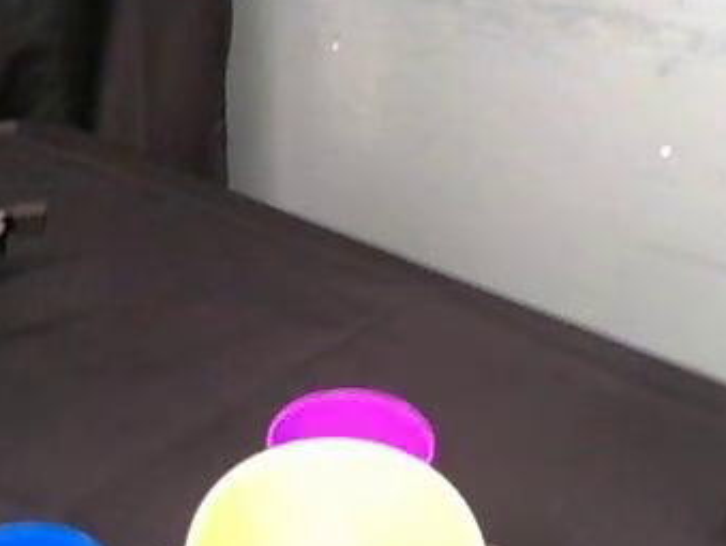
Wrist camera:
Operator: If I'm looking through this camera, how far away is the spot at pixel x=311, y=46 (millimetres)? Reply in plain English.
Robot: From where the picture was taken, the spot at pixel x=311, y=46 is about 1009 millimetres away.
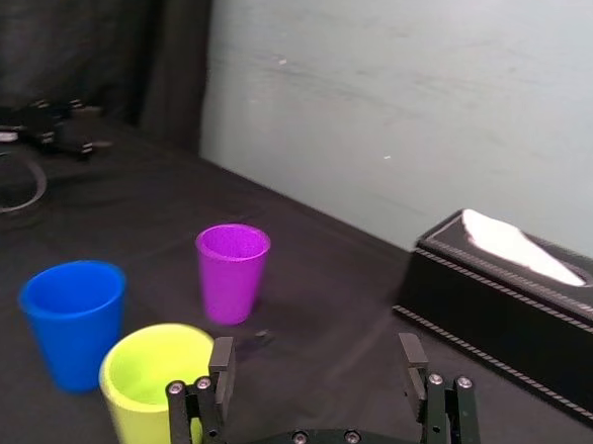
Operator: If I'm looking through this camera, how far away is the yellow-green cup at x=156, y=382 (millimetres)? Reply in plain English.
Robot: From where the picture was taken, the yellow-green cup at x=156, y=382 is about 257 millimetres away.
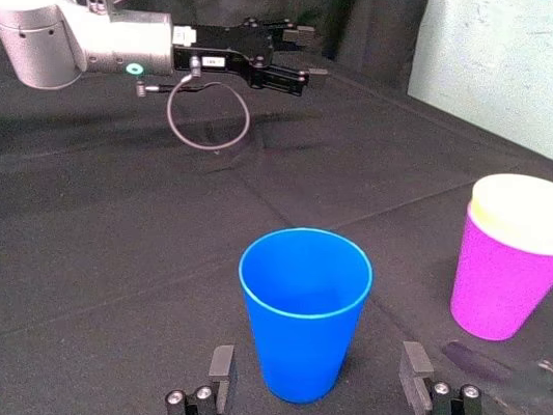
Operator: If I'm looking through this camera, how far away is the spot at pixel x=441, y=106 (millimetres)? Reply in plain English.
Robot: From where the picture was taken, the spot at pixel x=441, y=106 is about 946 millimetres away.
